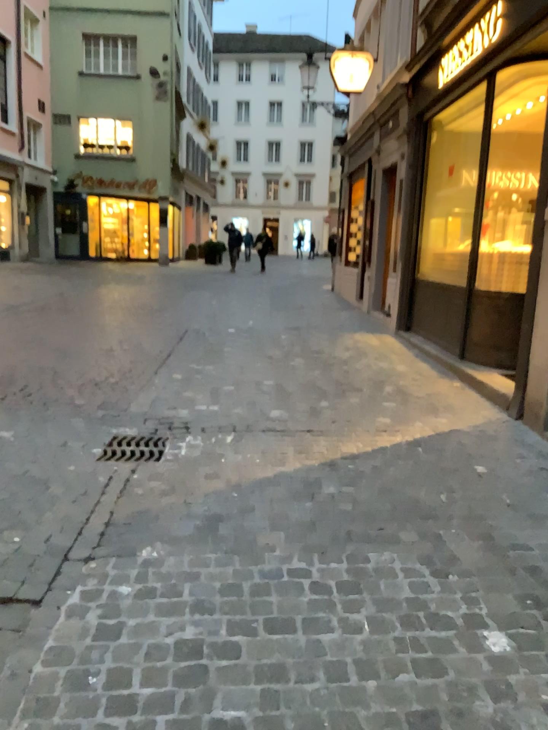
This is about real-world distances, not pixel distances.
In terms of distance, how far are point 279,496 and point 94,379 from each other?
237 centimetres

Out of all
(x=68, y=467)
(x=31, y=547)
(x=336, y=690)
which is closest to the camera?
(x=336, y=690)

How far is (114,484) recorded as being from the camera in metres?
2.96

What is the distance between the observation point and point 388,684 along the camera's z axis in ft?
5.63

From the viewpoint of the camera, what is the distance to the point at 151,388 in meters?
4.59

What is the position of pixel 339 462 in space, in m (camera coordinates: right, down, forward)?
(0.36, 0.57, 3.29)

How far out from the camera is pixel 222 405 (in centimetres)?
425

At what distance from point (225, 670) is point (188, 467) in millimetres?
1509

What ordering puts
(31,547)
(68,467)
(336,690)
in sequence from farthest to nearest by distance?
1. (68,467)
2. (31,547)
3. (336,690)

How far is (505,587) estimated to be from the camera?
2.17 m

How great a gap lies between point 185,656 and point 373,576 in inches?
30.2

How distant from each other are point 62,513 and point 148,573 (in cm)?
64

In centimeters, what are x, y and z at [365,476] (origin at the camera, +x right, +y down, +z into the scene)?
(47, 61, 311)

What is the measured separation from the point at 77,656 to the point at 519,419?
3.19 metres

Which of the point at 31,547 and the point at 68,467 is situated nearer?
the point at 31,547

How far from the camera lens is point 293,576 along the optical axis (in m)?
2.22

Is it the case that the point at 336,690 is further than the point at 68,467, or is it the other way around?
the point at 68,467

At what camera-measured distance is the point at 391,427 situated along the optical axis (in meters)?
3.82

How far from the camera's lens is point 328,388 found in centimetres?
467

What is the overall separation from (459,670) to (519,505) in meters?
1.18

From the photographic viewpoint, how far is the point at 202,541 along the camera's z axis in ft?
8.01

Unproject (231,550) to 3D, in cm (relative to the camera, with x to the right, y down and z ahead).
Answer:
(-16, 76, 238)
